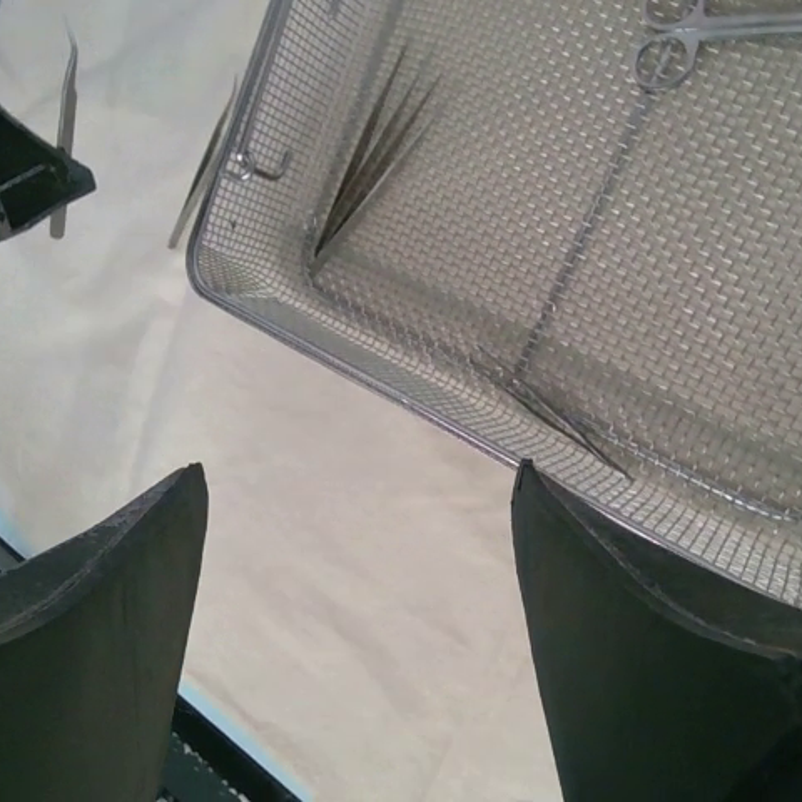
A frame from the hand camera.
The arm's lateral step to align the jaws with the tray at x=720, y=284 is 6.3 inches right.
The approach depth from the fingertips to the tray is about 6.3 inches.
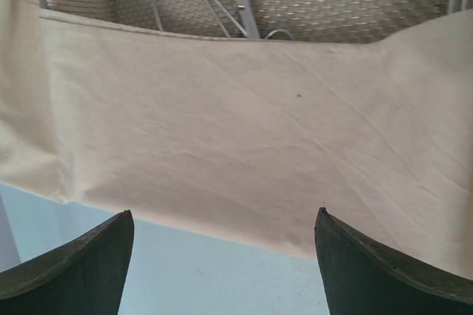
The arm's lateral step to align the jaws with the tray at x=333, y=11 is 3.2 inches right.
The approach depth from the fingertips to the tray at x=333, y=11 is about 6.9 inches.
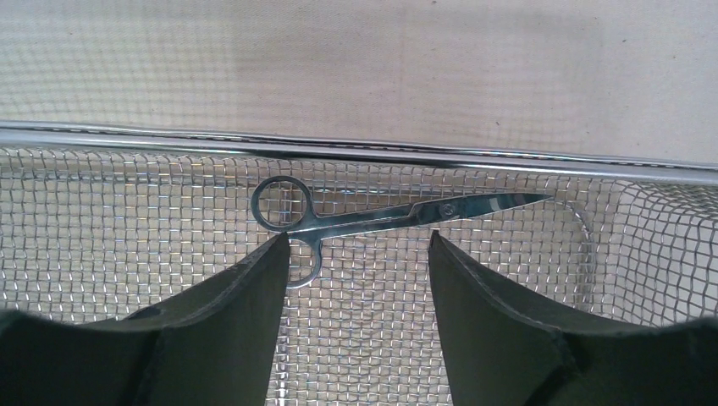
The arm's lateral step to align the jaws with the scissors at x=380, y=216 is 0.4 inches right.
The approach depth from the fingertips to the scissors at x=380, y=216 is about 0.9 inches.
